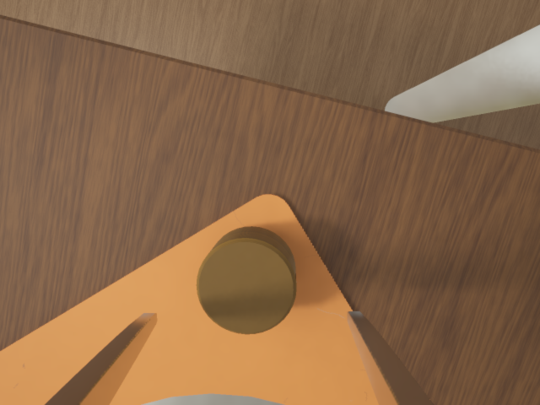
Fingertip proximity: the cylinder or the surface at <154, 178>?
Out of the cylinder and the surface at <154, 178>, the TCP is closer to the cylinder.
Which one is less far from the gripper tips: the surface at <438, 337> or the surface at <41, 362>?
For the surface at <438, 337> versus the surface at <41, 362>, the item nearer the tool tip is the surface at <438, 337>.
